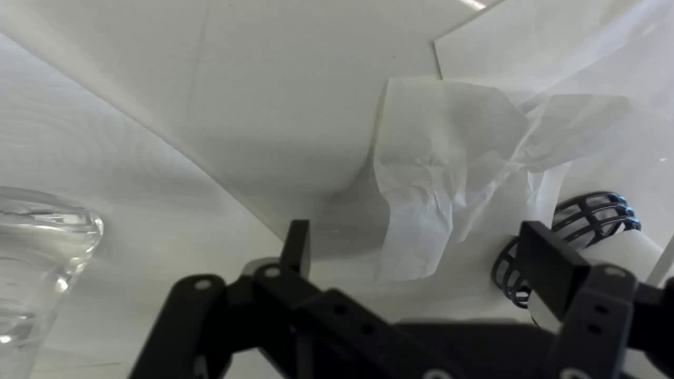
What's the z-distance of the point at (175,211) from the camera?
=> About 24.0 cm.
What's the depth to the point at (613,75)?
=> I'd estimate 28.7 cm.
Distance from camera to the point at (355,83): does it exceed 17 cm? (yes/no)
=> yes
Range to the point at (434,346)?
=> 8.8 cm.
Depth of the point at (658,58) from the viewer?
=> The camera is 29.0 cm from the point at (658,58).
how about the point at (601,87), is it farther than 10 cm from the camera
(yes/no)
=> yes
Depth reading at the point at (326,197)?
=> 27.6 cm, roughly.
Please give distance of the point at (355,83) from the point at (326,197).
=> The distance is about 8.7 cm.
